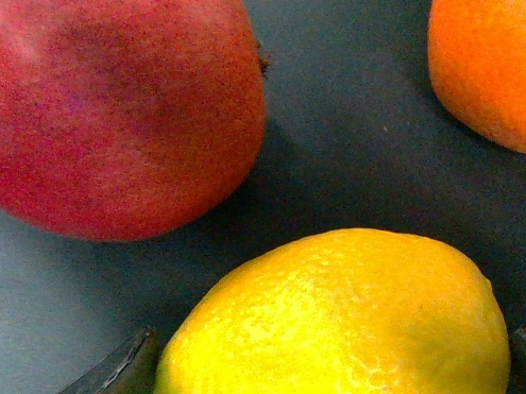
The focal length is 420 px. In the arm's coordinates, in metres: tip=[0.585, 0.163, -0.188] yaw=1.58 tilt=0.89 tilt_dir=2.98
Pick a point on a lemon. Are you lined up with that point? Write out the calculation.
Lemon: pixel (334, 362)
Going straight down, the gripper lands at: (330, 345)
Gap right in the image ≈ -0.005 m
Gap up in the image ≈ -0.006 m
Image right, in the arm's axes = (cos(yaw), sin(yaw)) = (cos(1.58), sin(1.58)) = (-0.009, 1.000)
Image up, in the arm's axes = (-sin(yaw), cos(yaw)) = (-1.000, -0.009)
Move = gap right · image right + gap up · image up = -0.005 · (-0.009, 1.000) + (-0.006) · (-1.000, -0.009) = (0.006, -0.005) m
Goal = tip + move = (0.585, 0.163) + (0.006, -0.005) = (0.591, 0.158) m
Length of the move = √(0.006² + (-0.005)²) = 0.008 m
Lined up (within 0.02 m)? 0.008 < 0.02, so yes
